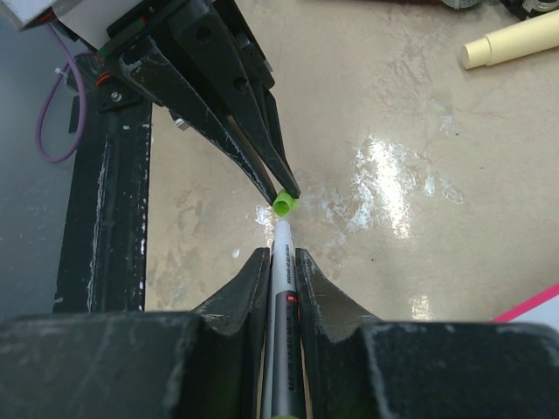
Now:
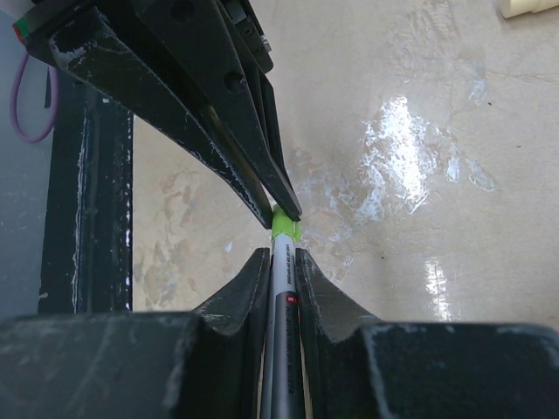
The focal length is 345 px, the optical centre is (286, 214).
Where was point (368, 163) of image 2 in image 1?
[358, 181]
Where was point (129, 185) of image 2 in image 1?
[145, 200]
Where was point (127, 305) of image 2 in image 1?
[139, 307]
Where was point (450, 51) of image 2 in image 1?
[424, 92]
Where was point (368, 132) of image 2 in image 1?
[358, 156]
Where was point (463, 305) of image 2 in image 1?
[441, 299]
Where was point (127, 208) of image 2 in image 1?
[143, 220]
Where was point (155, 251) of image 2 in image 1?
[167, 258]
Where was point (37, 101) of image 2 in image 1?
[61, 127]
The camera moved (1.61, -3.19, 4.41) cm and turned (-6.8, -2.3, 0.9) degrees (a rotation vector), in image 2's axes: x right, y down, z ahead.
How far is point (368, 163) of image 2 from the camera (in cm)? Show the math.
Match in image 1: (358, 181)
Lens distortion: small
Corrected for the turn = (358, 181) rotated by (6.8, 2.3, -0.9) degrees = (373, 137)
Parallax in y = 137 − 163 = -26 px
Pixels from centre = 137 − 214 = -77 px
Depth = (focal length × move down − pixels from centre × move ahead) / parallax = (345 × (-3.19) − (-77) × 4.41) / (-26) = (-1100.55 − (-339.57)) / (-26) = -760.98 / (-26) = 29.3 cm
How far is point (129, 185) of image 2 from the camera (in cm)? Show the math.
Match in image 1: (145, 200)
Lens distortion: small
Corrected for the turn = (145, 200) rotated by (6.8, 2.3, -0.9) degrees = (159, 161)
Parallax in x = 159 − 129 = 30 px
Pixels from centre = 159 − 286 = -127 px
Depth = (focal length × move right − pixels from centre × move ahead) / parallax = (345 × 1.61 − (-127) × 4.41) / 30 = (555.45 − (-560.07)) / 30 = 1115.52 / 30 = 37.2 cm
